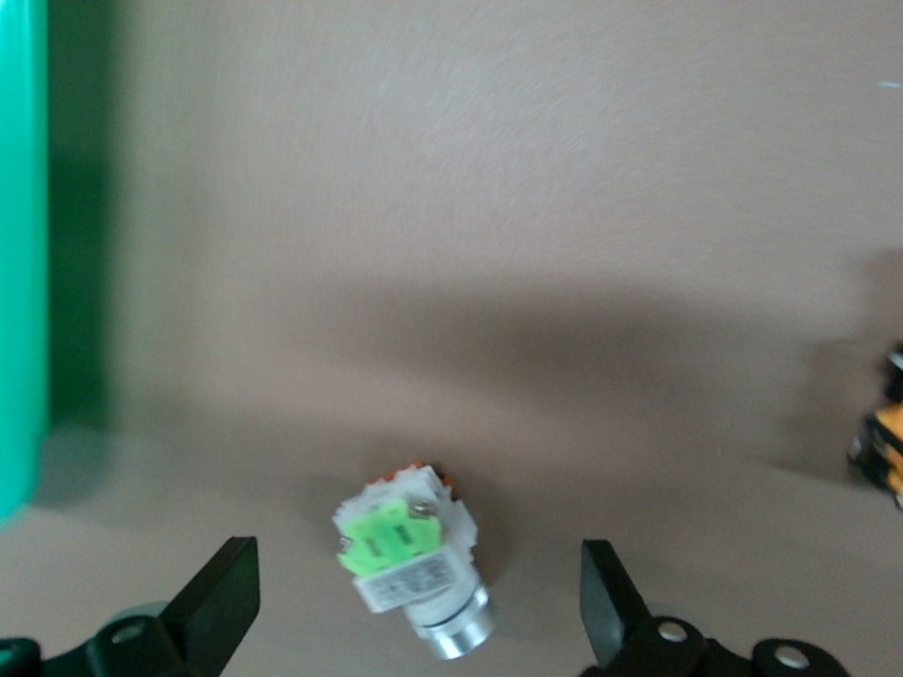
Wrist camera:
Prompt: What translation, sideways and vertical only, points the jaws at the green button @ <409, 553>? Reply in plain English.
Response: Lining up the fingers on the green button @ <409, 553> means moving them 0.5 cm to the left and 1.1 cm down.

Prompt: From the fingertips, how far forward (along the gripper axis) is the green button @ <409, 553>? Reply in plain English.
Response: The forward offset of the green button @ <409, 553> from the gripper's fingertips along the tool axis is 2.2 cm.

